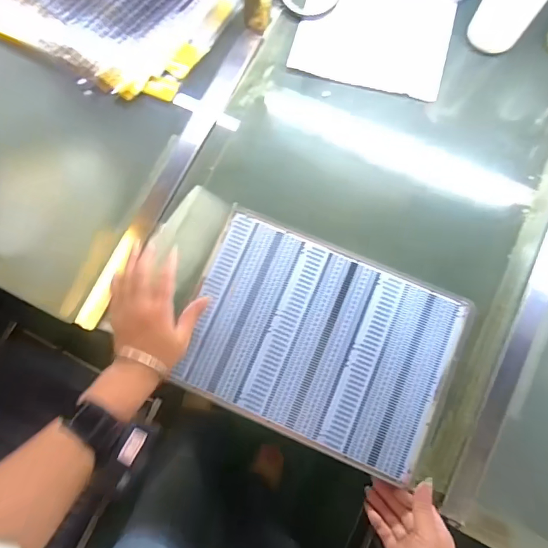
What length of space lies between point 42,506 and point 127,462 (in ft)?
0.259

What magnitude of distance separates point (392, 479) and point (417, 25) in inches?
24.62

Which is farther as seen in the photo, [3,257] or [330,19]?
[330,19]

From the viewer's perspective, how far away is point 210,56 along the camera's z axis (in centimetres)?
60.0

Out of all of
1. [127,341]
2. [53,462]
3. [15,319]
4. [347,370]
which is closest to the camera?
[53,462]

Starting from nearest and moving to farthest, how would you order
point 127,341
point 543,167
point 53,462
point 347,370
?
point 53,462 < point 127,341 < point 347,370 < point 543,167

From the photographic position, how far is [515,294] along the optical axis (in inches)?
20.92

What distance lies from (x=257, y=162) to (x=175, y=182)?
0.119 meters

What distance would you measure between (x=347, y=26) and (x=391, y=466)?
605mm

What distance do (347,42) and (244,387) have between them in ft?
1.669

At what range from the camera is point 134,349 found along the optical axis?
0.450m

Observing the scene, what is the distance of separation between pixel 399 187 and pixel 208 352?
0.348m

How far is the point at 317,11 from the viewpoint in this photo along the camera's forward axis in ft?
2.030

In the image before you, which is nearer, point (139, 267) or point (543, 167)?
point (139, 267)

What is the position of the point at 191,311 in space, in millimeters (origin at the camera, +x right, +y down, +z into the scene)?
(-99, 45, 487)

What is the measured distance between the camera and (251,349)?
0.515 meters

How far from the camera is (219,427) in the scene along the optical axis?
1.065 meters

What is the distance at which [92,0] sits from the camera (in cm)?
59.8

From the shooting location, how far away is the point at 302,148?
586 mm

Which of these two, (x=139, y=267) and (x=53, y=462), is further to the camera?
(x=139, y=267)

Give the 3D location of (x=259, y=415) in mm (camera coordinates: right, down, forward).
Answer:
(-18, 173, 497)

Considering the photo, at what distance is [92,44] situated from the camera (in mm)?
583

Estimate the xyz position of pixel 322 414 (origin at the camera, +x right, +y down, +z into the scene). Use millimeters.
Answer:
(59, 172, 498)
